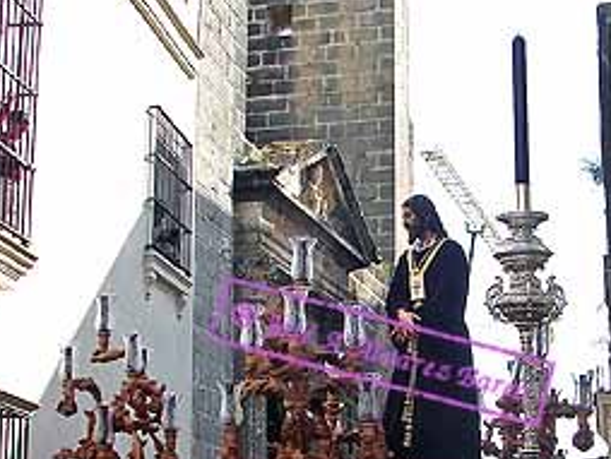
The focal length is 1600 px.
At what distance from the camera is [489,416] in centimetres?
876

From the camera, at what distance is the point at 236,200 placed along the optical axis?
1898 cm

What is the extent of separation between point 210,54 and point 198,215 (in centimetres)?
224

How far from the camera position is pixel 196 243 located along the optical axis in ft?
55.8

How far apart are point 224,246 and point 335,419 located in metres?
10.7

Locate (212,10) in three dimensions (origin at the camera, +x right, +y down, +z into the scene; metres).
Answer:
(-1.07, -2.55, 18.82)

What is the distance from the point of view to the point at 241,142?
20653 millimetres

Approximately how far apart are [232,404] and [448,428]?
4.62 feet

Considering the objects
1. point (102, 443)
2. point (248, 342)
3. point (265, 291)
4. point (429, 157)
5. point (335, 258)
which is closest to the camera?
point (248, 342)

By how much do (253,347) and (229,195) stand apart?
1153 centimetres

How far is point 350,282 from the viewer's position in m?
23.4

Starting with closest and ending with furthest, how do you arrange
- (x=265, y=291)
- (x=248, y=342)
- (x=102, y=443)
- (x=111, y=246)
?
(x=248, y=342)
(x=102, y=443)
(x=111, y=246)
(x=265, y=291)

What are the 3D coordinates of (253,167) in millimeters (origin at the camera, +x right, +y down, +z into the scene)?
(-624, -755, 19455)

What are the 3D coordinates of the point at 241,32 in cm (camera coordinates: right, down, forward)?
(-80, -248, 2032)

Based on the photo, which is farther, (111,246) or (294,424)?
(111,246)

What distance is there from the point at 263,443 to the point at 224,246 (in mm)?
2462

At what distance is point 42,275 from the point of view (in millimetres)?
12629

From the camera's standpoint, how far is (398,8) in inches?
978

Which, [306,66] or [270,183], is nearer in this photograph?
[270,183]

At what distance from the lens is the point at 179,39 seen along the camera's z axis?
16672 millimetres

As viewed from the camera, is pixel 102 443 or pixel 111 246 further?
pixel 111 246

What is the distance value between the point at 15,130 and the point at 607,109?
15.9 m

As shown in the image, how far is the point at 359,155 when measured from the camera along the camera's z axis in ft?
80.6
